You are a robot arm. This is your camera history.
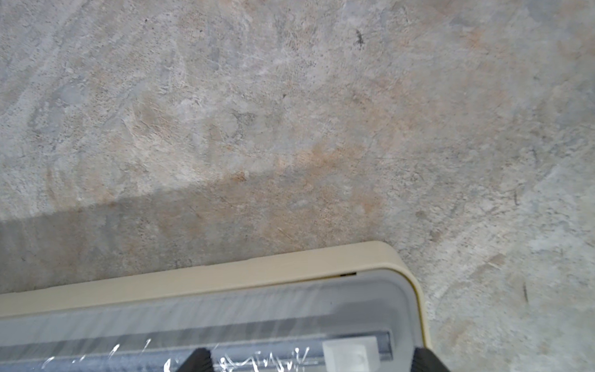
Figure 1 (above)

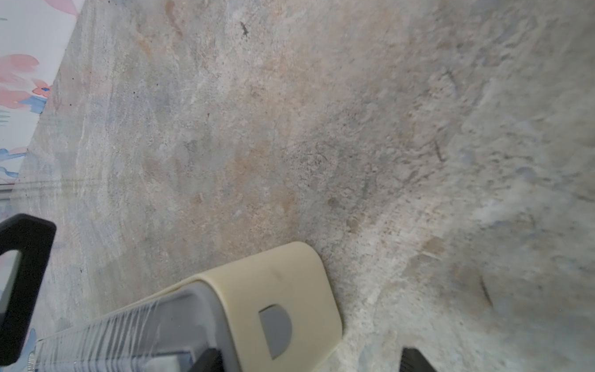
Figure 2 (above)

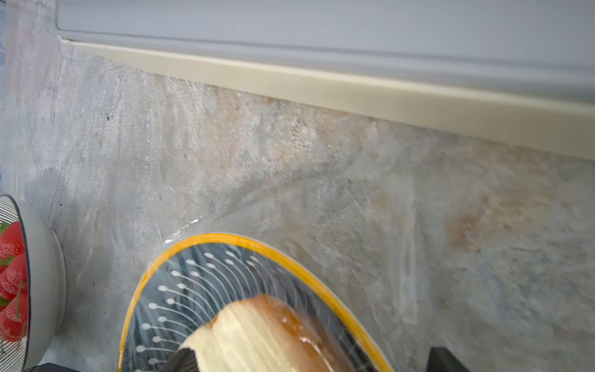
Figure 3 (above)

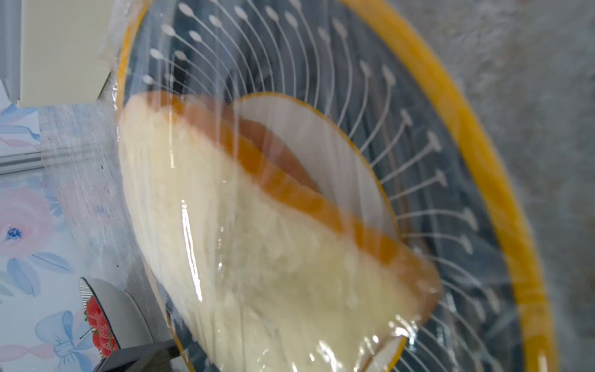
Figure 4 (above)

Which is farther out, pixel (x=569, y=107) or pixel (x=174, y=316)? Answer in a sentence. Of pixel (x=569, y=107) and pixel (x=174, y=316), the more remote from the camera is pixel (x=174, y=316).
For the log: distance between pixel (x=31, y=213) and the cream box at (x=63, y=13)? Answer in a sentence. The distance of pixel (x=31, y=213) from the cream box at (x=63, y=13) is about 71.4 centimetres.
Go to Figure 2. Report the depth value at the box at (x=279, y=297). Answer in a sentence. The camera depth at the box at (x=279, y=297) is 11.5 centimetres.
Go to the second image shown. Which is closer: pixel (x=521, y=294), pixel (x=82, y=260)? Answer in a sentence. Of pixel (x=521, y=294) and pixel (x=82, y=260), the shallower in depth is pixel (x=521, y=294).
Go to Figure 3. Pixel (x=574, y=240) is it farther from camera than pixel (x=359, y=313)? no
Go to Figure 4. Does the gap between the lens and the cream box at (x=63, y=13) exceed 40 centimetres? no
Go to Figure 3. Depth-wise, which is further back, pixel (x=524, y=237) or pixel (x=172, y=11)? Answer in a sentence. Of pixel (x=524, y=237) and pixel (x=172, y=11), the camera is farther from pixel (x=172, y=11).
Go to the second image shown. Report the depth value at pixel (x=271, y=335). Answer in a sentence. The estimated depth of pixel (x=271, y=335) from the camera is 10.6 centimetres.
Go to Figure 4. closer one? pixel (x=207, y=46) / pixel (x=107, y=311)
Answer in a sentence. Of the two, pixel (x=207, y=46) and pixel (x=107, y=311), the one nearest the camera is pixel (x=207, y=46).
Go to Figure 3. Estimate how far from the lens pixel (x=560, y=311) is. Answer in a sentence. Measured from the camera, pixel (x=560, y=311) is 9.1 centimetres away.
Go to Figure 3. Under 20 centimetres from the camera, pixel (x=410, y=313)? yes
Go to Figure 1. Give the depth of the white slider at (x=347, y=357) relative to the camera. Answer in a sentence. The range from the camera to the white slider at (x=347, y=357) is 11.1 centimetres.
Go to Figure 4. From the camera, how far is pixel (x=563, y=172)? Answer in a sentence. The distance between the camera and pixel (x=563, y=172) comes out to 6.7 centimetres.
